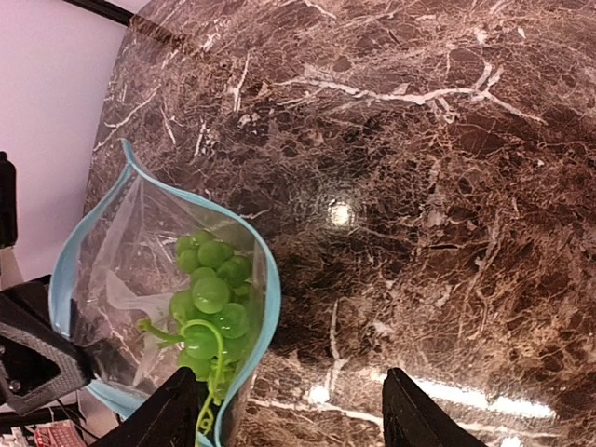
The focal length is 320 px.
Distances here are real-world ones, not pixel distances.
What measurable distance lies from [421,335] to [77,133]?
2.507ft

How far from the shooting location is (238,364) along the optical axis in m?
0.137

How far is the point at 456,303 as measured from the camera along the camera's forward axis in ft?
0.567

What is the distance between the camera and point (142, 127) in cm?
44.4

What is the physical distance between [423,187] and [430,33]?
0.120 meters

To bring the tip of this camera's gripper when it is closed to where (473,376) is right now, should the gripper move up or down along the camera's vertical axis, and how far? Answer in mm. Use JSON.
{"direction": "down", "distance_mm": 42}

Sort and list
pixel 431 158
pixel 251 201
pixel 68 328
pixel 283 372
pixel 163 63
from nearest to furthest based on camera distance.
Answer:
1. pixel 68 328
2. pixel 431 158
3. pixel 283 372
4. pixel 251 201
5. pixel 163 63

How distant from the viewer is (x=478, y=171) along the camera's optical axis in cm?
17.2

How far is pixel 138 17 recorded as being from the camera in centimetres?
57.3

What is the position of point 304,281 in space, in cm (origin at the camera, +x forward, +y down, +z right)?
(24.1, 4.4, 1.2)

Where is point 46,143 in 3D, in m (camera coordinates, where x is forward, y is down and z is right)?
(0.546, -0.176, -0.536)

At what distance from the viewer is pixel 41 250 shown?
0.548m

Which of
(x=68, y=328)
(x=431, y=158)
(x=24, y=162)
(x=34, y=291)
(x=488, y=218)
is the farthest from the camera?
(x=24, y=162)

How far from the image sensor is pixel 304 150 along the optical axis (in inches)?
9.98

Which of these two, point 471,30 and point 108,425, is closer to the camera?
point 471,30

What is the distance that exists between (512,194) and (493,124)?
0.151ft

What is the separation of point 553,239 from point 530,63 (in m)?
0.115

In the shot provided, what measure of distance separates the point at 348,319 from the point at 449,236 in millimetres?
90

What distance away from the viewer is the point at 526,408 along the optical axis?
13.4 centimetres

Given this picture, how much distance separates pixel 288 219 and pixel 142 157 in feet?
0.946

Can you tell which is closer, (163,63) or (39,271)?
(163,63)

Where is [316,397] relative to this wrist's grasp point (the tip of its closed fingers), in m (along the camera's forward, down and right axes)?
(0.130, 0.083, 0.020)

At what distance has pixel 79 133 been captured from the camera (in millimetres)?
608

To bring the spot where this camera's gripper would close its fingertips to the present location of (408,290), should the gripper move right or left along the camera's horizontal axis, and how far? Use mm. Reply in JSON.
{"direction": "right", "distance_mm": 76}

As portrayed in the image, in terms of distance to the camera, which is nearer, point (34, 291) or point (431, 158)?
point (34, 291)

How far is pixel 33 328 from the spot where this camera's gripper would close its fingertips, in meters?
0.116

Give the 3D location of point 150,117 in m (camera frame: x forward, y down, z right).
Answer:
(0.430, -0.159, -0.209)
